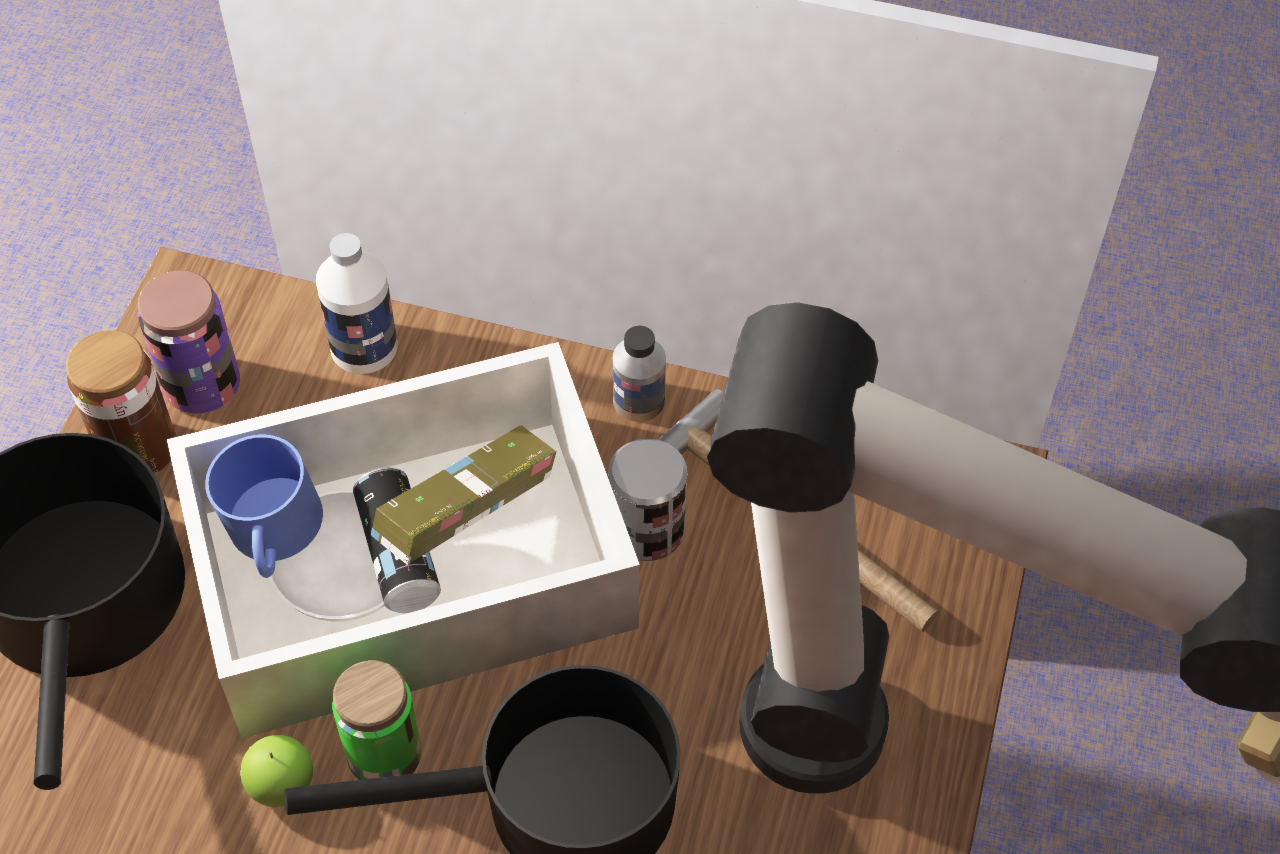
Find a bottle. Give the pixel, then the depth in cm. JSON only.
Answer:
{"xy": [356, 307], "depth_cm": 191.4}

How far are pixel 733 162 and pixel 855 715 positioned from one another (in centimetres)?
71.3

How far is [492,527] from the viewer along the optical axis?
189.9 centimetres

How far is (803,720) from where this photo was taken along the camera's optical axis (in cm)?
165.3

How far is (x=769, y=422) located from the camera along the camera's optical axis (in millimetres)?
1313

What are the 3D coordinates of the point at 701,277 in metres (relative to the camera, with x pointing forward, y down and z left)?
(2.289, -0.176, -0.072)

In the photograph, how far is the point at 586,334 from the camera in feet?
8.026

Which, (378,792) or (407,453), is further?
(407,453)

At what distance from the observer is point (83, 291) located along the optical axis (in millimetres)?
3200

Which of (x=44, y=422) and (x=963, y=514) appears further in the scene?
(x=44, y=422)

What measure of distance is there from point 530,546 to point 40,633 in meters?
0.460

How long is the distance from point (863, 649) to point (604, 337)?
34.45 inches

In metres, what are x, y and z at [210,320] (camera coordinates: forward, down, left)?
(1.883, -0.103, 0.416)

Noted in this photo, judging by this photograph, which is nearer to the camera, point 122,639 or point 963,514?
point 963,514

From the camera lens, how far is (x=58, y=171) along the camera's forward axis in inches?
131.74

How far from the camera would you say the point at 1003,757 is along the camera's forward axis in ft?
8.995

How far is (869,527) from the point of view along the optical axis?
190.5 centimetres

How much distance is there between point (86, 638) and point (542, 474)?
0.448 m
